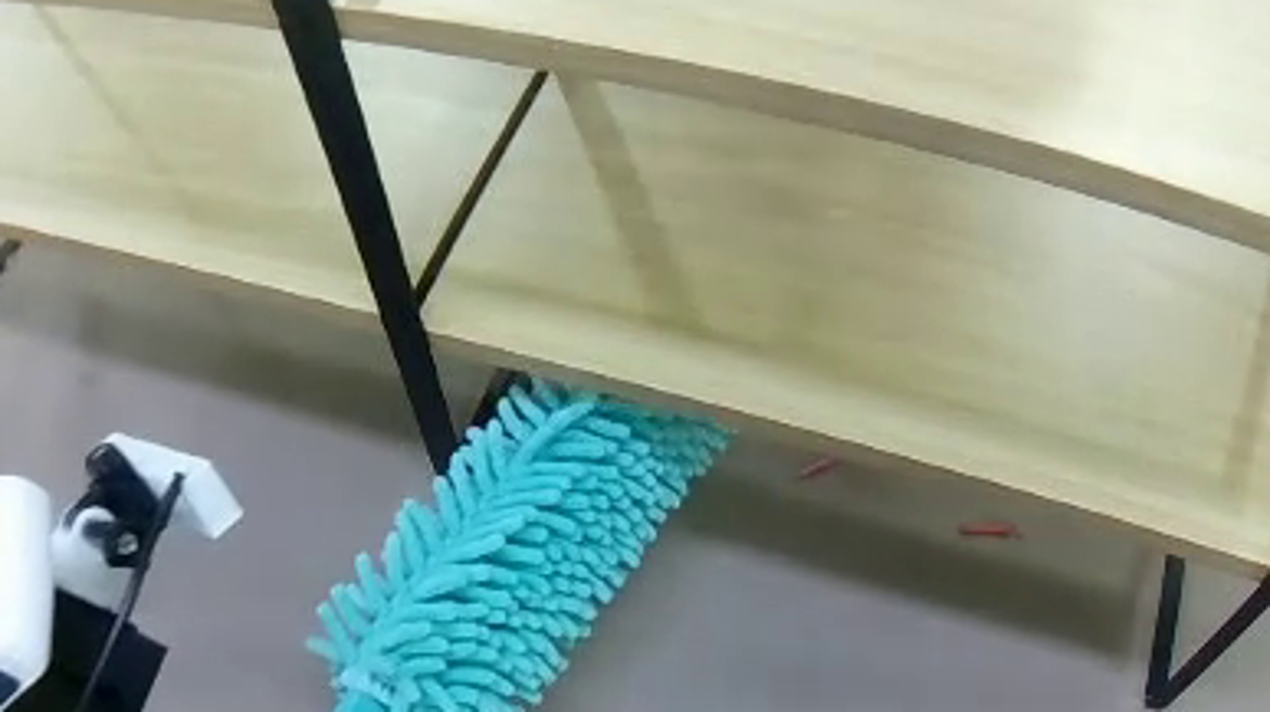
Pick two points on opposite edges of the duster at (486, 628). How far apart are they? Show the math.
True size ≈ 9.5 cm
Edge pixels: (386, 544), (551, 684)
Apparent size = √((551 - 386)² + (684 - 544)²) = 216 px
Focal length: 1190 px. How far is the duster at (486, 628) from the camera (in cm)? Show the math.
Depth = focal length · true size / apparent size = 1190 · 9.5 / 216 = 52.3 cm
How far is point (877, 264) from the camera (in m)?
0.51
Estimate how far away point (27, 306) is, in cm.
78.4
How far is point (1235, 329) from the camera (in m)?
0.47
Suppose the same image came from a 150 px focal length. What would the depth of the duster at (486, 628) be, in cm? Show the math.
Depth = focal length · true size / apparent size = 150 · 9.5 / 216 = 6.6 cm
